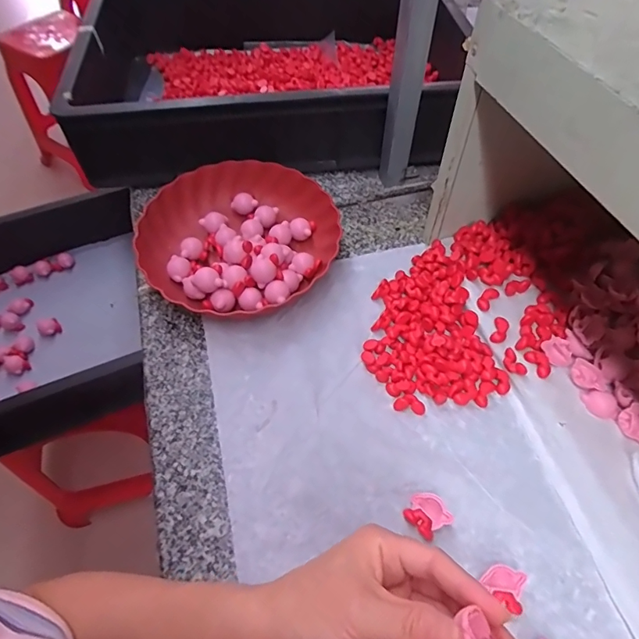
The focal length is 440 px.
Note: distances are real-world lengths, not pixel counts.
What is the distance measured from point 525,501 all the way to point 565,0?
1.385 ft

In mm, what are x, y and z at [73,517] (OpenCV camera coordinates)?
(-585, 471, 1050)

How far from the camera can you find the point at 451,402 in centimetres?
46.7

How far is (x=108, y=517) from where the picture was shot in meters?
1.096

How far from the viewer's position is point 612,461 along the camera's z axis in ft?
1.348

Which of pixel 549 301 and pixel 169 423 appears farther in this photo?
pixel 549 301

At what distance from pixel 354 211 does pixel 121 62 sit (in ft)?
1.749

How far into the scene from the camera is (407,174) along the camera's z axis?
65.6 cm

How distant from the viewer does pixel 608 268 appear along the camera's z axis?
1.758 feet

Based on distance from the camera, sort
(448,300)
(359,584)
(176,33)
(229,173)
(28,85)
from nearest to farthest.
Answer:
(359,584)
(448,300)
(229,173)
(176,33)
(28,85)

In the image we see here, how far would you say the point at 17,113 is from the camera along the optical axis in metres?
1.918

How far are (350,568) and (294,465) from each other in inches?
7.37

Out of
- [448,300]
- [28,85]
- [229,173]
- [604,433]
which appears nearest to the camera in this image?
[604,433]

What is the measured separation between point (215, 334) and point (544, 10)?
42.5 centimetres

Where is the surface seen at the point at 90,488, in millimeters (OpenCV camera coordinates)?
(-515, 380, 991)

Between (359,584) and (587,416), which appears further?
(587,416)

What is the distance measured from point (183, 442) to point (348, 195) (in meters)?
0.409

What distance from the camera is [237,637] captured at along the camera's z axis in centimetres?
24.8

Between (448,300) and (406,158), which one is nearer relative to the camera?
(448,300)

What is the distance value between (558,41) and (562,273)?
29.5 centimetres

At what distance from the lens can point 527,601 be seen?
14.36 inches

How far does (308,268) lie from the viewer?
547 millimetres

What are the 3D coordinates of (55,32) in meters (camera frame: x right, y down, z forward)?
(-1.027, -1.119, 1.720)
